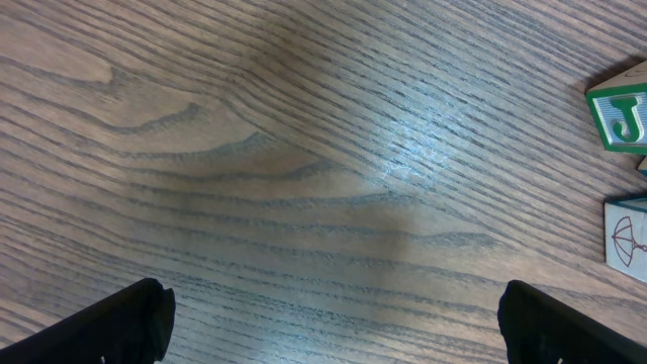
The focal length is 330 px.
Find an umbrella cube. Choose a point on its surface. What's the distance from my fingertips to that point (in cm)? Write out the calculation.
Where the fingertips would meet: at (321, 299), depth ≈ 9.5 cm
Umbrella cube: at (627, 235), depth ≈ 14.0 cm
Ahead = object depth − fingertip depth = 14.0 − 9.5 = 4.5 cm
Right of the fingertips ≈ 13.1 cm
Down from the fingertips ≈ -1.1 cm
Distance = √(ahead² + right² + down²) = √(4.5² + 13.1² + (-1.1)²) = 13.9 cm
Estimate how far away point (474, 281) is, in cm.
15.5
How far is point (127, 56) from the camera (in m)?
0.139
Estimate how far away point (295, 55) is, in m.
0.140
